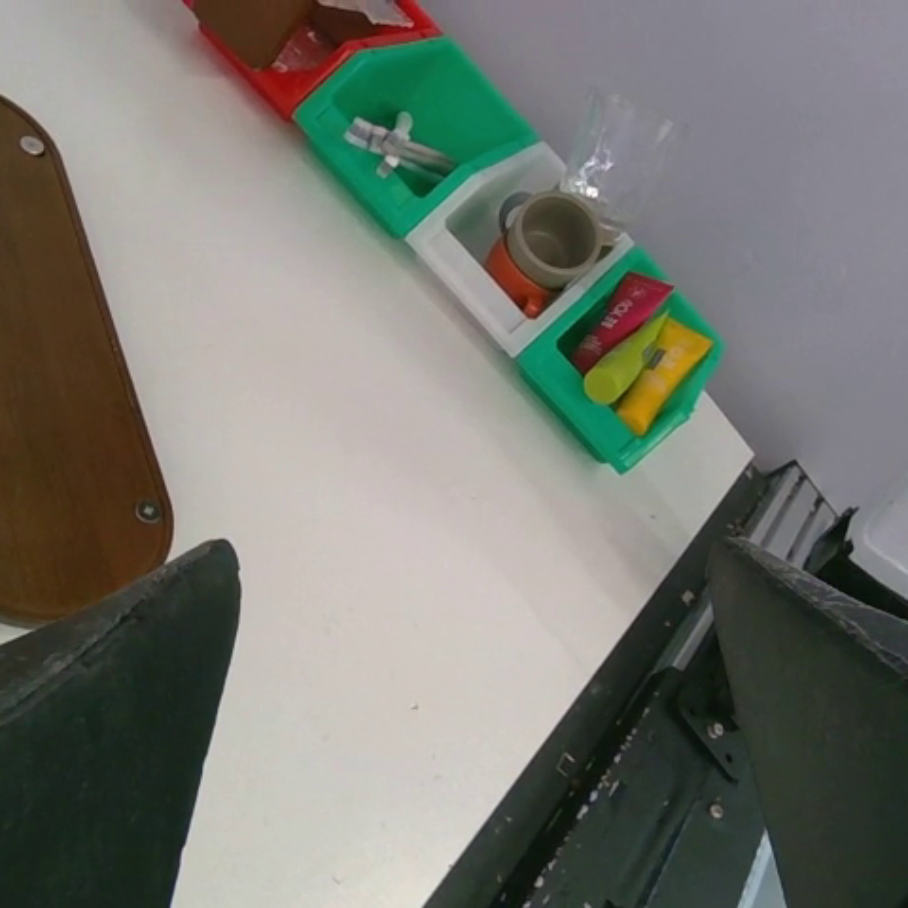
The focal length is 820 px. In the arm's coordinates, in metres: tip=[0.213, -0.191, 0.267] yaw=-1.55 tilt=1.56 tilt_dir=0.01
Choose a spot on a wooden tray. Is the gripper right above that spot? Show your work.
Wooden tray: at (34, 490)
Spot straight below the gripper: (90, 844)
Gap right in the picture ≈ -0.066 m
Gap up in the picture ≈ 0.125 m
Picture right, in the arm's axes = (cos(yaw), sin(yaw)) = (cos(-1.55), sin(-1.55)) = (0.021, -1.000)
Picture up, in the arm's axes = (-sin(yaw), cos(yaw)) = (1.000, 0.021)
Move = gap right × picture right + gap up × picture up = -0.066 × (0.021, -1.000) + 0.125 × (1.000, 0.021) = (0.124, 0.069) m
New position = tip + move = (0.213, -0.191) + (0.124, 0.069) = (0.337, -0.122) m
Distance to move = √(0.124² + 0.069²) = 0.142 m
Lined up (within 0.02 m)? 0.142 ≥ 0.02, so no
